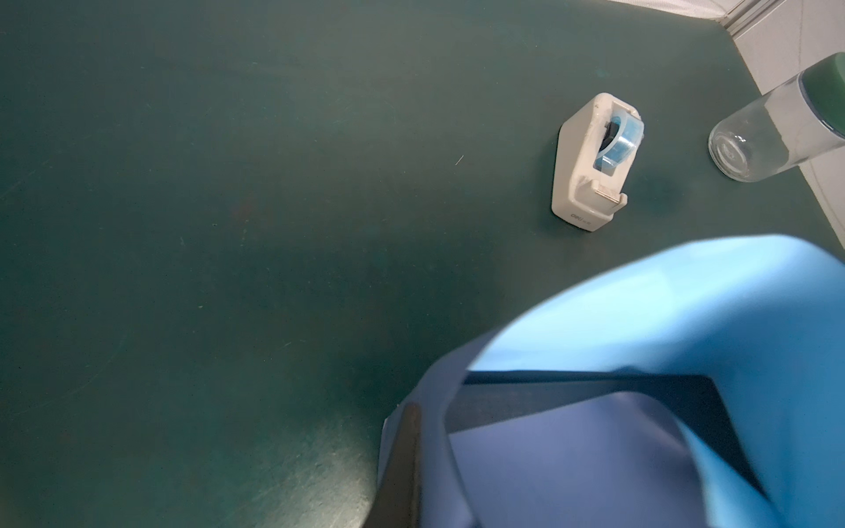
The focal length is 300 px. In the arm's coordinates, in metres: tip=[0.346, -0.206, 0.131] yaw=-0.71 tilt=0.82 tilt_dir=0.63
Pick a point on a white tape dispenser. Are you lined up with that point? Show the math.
White tape dispenser: at (590, 169)
Spot straight below the gripper: (372, 390)
Offset right in the image: about 0.191 m
Offset up in the image: about 0.176 m
Image right, in the arm's axes = (cos(yaw), sin(yaw)) = (cos(-0.71), sin(-0.71)) = (0.758, -0.652)
Image up, in the arm's axes = (-sin(yaw), cos(yaw)) = (0.652, 0.758)
Move = offset right * image right + offset up * image up = 0.191 * (0.758, -0.652) + 0.176 * (0.652, 0.758) = (0.260, 0.009) m
Goal = tip + move = (0.346, -0.206) + (0.260, 0.009) = (0.606, -0.197) m
Distance to move = sqrt(0.260^2 + 0.009^2) = 0.260 m
Lined up (within 0.02 m)? 0.260 >= 0.02, so no
